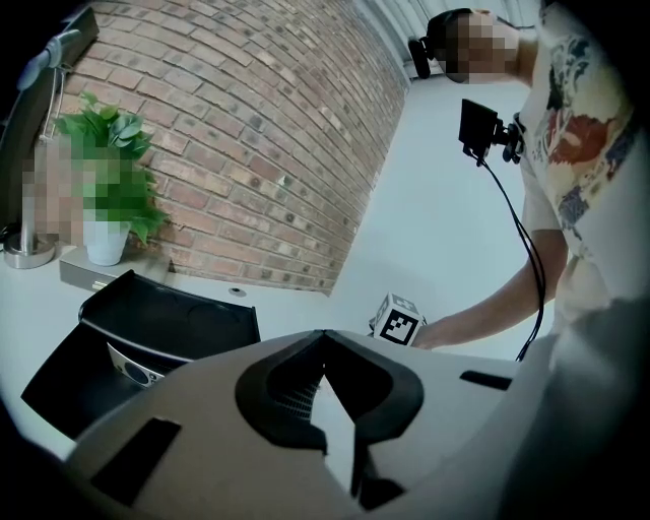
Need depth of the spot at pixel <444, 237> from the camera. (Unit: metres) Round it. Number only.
0.60
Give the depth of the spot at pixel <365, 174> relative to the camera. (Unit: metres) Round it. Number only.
0.77
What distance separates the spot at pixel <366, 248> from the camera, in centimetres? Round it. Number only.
84
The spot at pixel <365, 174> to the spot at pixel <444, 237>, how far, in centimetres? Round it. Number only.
52
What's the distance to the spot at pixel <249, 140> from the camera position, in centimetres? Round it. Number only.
38
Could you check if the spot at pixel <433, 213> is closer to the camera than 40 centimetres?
No.
